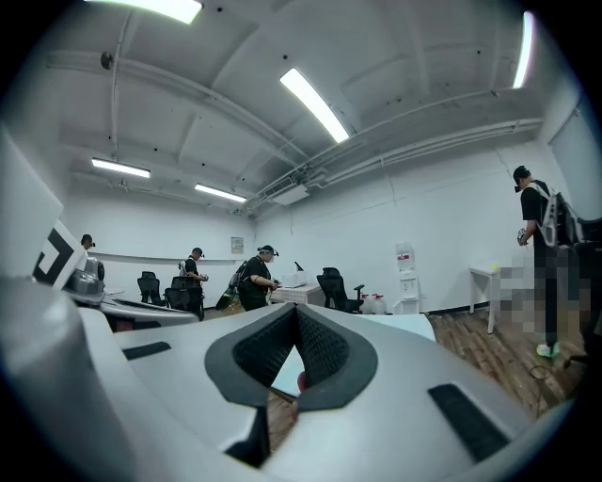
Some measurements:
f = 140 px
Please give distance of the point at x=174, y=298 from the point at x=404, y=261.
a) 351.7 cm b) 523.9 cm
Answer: a)
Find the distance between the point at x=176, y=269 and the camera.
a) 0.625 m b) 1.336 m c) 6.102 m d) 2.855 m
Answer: d)
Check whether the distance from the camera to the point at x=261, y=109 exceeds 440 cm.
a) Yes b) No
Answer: b)
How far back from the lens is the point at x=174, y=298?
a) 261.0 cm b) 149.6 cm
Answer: b)
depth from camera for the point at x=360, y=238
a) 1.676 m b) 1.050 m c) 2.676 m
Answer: c)
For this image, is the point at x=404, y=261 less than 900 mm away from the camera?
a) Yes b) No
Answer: b)
